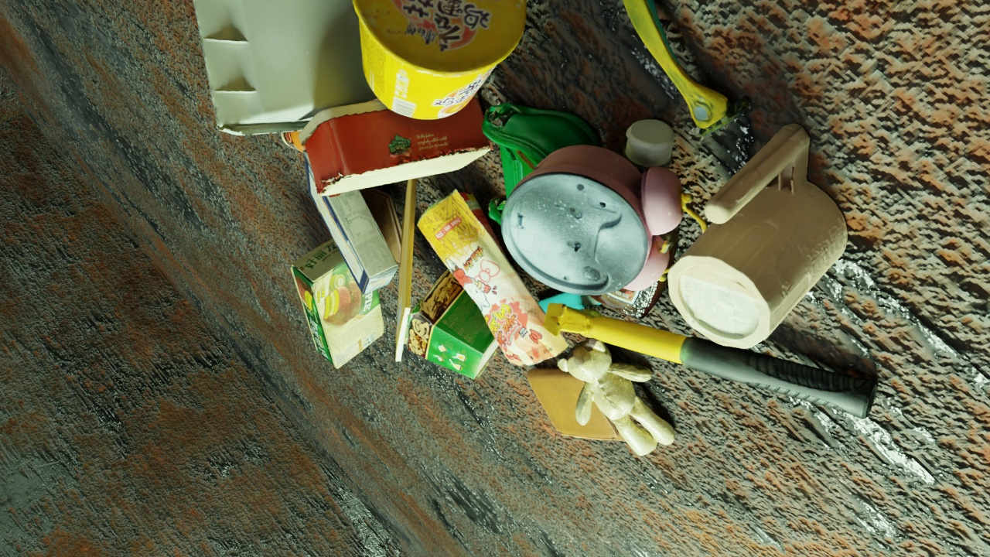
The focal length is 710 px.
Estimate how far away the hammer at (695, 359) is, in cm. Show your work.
Edge pixels: (544, 319), (871, 401)
Real size parallel to the image plane ≈ 30.3 cm
Size in the image = √((871 - 544)² + (401 - 319)²) = 337 px
Distance = focal length × real size / size in the image = 710 × 30.3 / 337 = 63.8 cm
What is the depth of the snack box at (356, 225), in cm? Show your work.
Edge pixels: (306, 156), (377, 290)
Real size parallel to the image plane ≈ 20.4 cm
Size in the image = √((377 - 306)² + (290 - 156)²) = 152 px
Distance = focal length × real size / size in the image = 710 × 20.4 / 152 = 95.3 cm
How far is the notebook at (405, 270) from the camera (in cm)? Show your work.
Edge pixels: (410, 179), (401, 361)
Real size parallel to the image plane ≈ 22.2 cm
Size in the image = √((410 - 401)² + (361 - 179)²) = 182 px
Distance = focal length × real size / size in the image = 710 × 22.2 / 182 = 86.6 cm
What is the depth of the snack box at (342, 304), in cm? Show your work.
Edge pixels: (299, 258), (366, 348)
Real size parallel to the image plane ≈ 18.7 cm
Size in the image = √((366 - 299)² + (348 - 258)²) = 112 px
Distance = focal length × real size / size in the image = 710 × 18.7 / 112 = 118.5 cm
